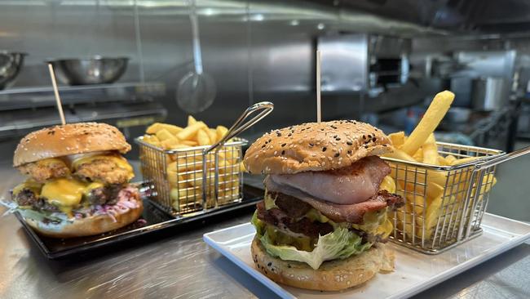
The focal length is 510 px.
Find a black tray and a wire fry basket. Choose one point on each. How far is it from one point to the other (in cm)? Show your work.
Black tray: at (132, 229), depth ≈ 49.3 cm
Wire fry basket: at (443, 198), depth ≈ 43.4 cm
Offset in the image plane ≈ 28.3 cm
Depth offset = 49.3 − 43.4 = 5.9 cm
Total distance = √(offset in the image plane² + depth offset²) = √(28.3² + 5.9²) = 28.9 cm
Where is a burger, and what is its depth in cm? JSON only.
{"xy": [322, 205], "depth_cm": 39.5}
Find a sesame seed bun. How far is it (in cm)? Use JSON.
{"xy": [315, 148], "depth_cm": 39.4}
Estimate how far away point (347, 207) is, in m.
0.39
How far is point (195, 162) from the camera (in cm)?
53.8
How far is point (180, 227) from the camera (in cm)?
51.6
